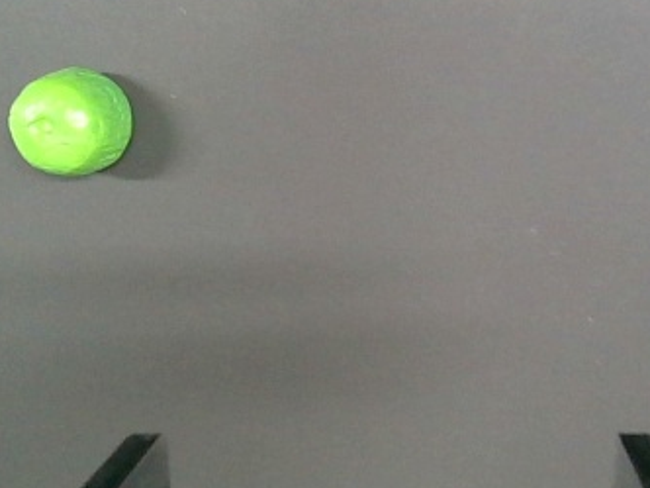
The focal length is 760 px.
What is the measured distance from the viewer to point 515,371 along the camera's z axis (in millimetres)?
608

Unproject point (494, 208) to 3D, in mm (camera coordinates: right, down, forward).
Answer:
(131, -27, 575)

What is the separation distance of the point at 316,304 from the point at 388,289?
0.059 meters

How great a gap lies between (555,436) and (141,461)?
1.756ft

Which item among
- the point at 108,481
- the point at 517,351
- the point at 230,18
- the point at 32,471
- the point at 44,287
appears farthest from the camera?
the point at 32,471

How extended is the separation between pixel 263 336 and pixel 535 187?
0.248 m

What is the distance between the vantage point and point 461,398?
24.42 inches

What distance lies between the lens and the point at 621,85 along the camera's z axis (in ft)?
1.759

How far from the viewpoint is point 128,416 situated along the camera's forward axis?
2.179 ft

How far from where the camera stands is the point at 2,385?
0.672 meters

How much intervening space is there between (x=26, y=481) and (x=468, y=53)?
20.25 inches

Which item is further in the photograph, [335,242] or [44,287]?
[44,287]

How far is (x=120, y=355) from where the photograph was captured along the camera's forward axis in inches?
25.61

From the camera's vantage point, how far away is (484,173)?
569mm

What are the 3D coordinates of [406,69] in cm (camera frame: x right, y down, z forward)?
(6.1, -13.0, 55.6)

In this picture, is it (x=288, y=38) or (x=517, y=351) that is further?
(x=517, y=351)

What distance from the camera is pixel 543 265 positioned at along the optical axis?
22.88 inches

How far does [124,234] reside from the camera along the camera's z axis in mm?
622

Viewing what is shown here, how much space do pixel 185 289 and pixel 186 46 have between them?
191mm

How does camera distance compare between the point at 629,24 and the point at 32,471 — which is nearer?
the point at 629,24

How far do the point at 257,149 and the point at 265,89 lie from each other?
0.154ft

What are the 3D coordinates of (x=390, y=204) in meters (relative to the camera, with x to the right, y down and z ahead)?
(0.052, -0.031, 0.585)

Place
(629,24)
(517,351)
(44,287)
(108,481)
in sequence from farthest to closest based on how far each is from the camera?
(44,287)
(517,351)
(629,24)
(108,481)
